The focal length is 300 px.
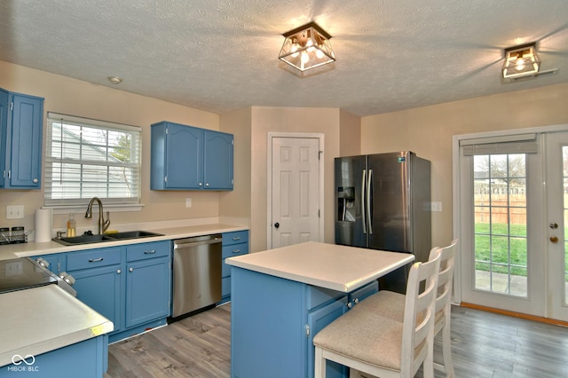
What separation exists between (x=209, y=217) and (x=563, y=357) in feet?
12.6

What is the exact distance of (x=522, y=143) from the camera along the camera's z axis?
329 cm

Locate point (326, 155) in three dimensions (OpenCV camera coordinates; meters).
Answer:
(0.54, -0.43, 3.91)

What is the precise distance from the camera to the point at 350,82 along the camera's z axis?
9.98ft

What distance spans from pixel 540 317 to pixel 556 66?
2.47 m

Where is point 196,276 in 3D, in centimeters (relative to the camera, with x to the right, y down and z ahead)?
(-93, 93, 324)

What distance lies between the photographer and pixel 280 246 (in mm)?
3854

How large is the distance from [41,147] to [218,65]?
1.64 meters

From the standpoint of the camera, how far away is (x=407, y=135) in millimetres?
4035

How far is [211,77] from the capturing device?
2.94m

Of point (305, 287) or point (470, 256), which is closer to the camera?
point (305, 287)

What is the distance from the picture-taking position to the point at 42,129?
255 centimetres

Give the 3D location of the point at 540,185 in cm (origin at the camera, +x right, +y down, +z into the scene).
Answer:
(270, -4, 321)

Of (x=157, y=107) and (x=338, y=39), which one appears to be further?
(x=157, y=107)

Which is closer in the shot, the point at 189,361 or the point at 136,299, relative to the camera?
the point at 189,361

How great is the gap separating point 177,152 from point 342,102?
6.67 ft

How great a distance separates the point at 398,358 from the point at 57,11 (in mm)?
2697

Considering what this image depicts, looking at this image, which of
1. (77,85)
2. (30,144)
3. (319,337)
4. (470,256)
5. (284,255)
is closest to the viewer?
(319,337)

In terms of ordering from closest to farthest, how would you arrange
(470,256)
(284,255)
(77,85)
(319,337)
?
1. (319,337)
2. (284,255)
3. (77,85)
4. (470,256)

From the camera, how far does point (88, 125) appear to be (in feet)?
10.1

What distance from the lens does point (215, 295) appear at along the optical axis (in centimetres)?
343

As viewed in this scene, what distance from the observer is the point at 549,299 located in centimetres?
314

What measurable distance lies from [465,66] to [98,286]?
3.67m
